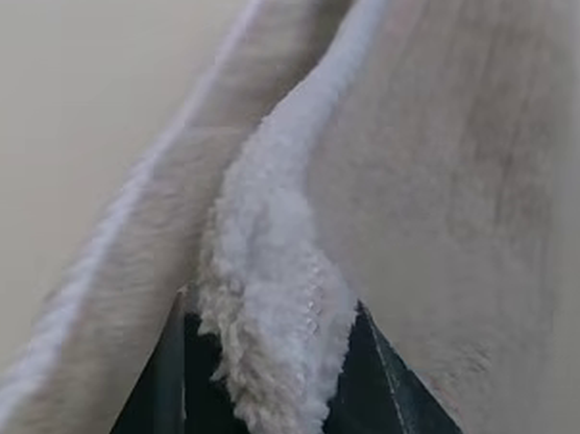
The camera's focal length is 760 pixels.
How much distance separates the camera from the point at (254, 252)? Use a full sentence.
From the viewpoint of this photo, the point at (254, 252) is 0.075 meters away.
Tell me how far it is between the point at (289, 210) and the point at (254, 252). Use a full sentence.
Taking depth into account, the point at (289, 210) and the point at (254, 252) are 0.007 meters apart.
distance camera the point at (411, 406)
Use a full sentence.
Seen from the camera, the point at (411, 406) lies at a depth of 0.068 meters.
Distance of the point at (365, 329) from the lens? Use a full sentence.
From the lens, the point at (365, 329) is about 0.072 meters away.
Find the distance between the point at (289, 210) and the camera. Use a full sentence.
The camera depth at the point at (289, 210) is 0.080 meters.
